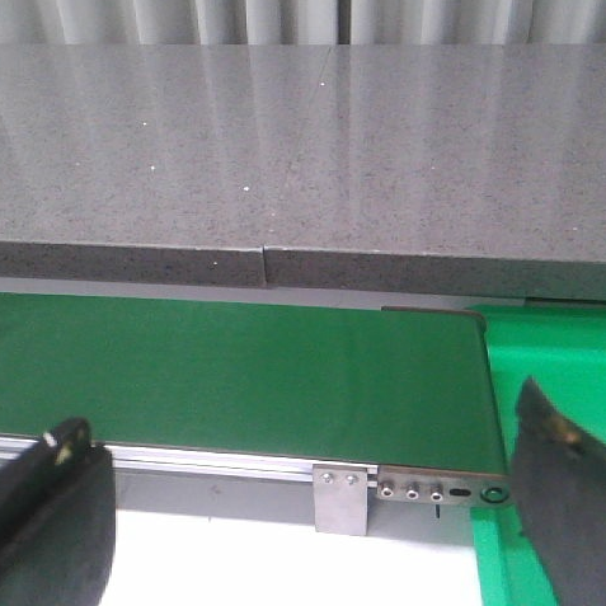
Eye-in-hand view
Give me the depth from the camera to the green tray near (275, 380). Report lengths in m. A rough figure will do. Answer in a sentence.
Looking through the camera, the green tray near (275, 380) is about 0.43 metres away.

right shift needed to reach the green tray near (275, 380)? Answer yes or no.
no

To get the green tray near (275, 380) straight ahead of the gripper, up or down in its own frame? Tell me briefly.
The gripper should go down.

